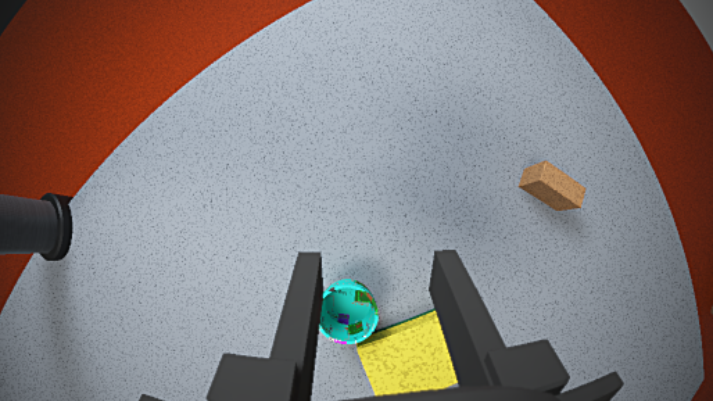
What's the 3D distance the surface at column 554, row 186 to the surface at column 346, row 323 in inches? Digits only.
8.7

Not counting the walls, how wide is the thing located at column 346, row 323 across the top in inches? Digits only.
1.7

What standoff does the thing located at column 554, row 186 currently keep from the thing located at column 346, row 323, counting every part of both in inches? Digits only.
6.8

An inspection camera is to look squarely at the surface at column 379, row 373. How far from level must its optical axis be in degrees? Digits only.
90

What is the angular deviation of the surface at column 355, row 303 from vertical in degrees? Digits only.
90

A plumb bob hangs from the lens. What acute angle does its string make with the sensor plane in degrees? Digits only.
84

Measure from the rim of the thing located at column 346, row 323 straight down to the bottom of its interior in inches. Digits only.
1.5

